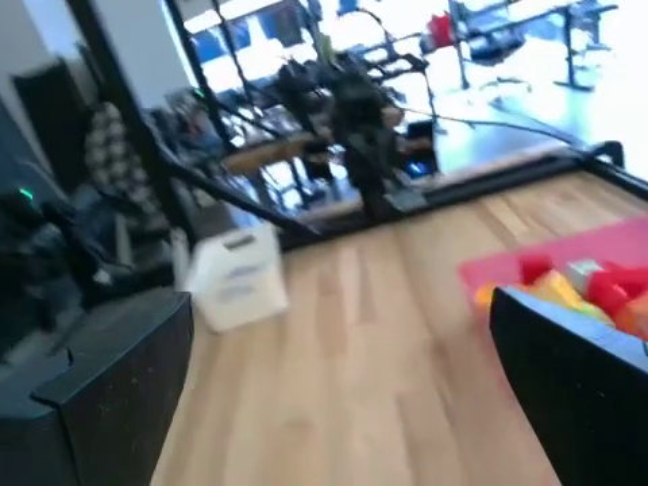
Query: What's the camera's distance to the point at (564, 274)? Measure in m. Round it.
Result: 0.47 meters.
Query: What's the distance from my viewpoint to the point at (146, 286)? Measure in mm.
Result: 881 millimeters.
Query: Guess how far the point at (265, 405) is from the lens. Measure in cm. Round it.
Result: 49 centimeters.
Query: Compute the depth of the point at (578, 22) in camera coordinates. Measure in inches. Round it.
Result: 162 inches.
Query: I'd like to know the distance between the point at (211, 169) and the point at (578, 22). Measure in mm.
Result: 4015 millimeters.
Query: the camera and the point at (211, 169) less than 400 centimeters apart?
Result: Yes.
